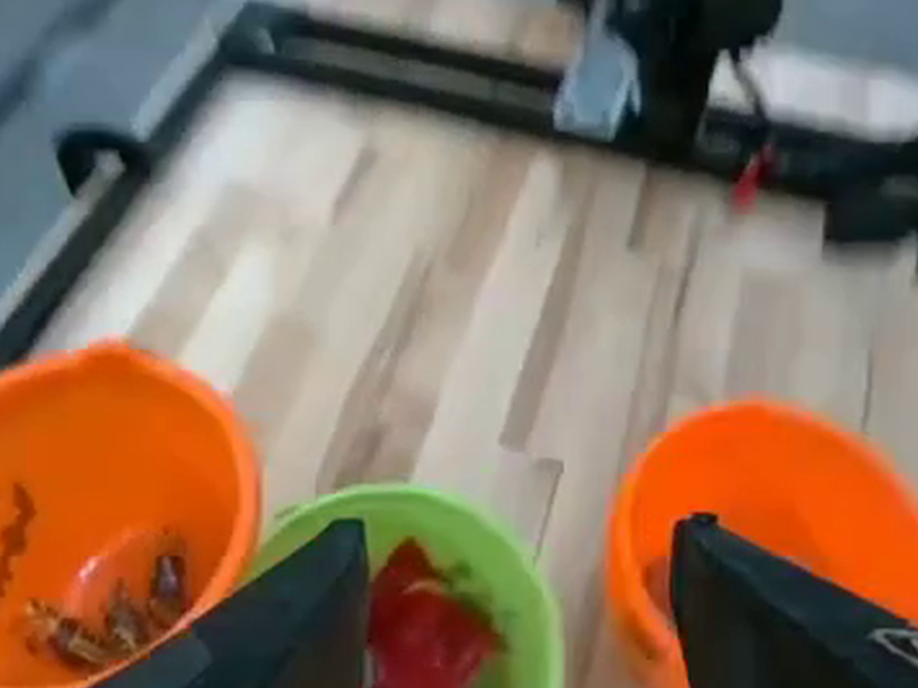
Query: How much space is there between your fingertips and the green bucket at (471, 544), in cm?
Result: 29.4
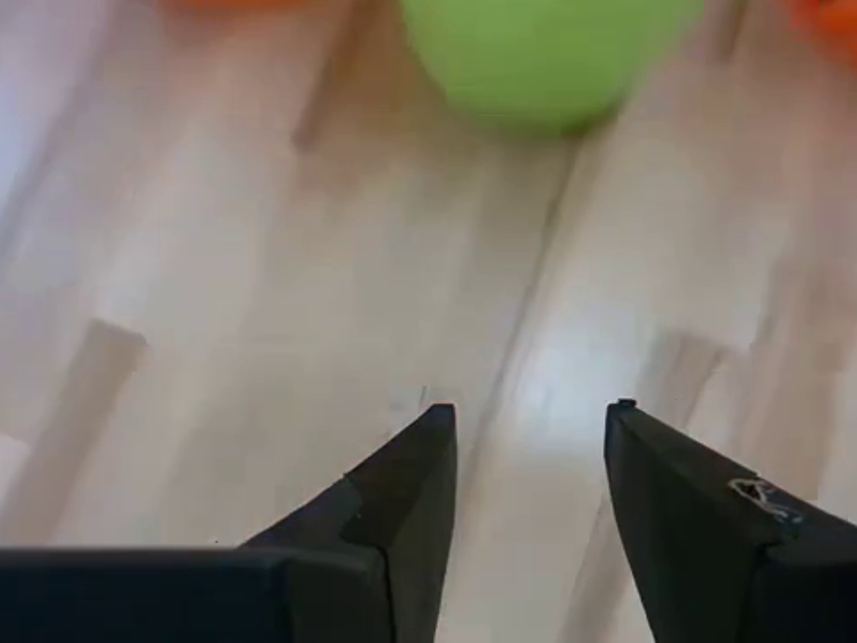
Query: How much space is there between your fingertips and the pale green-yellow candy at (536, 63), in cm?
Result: 13.9
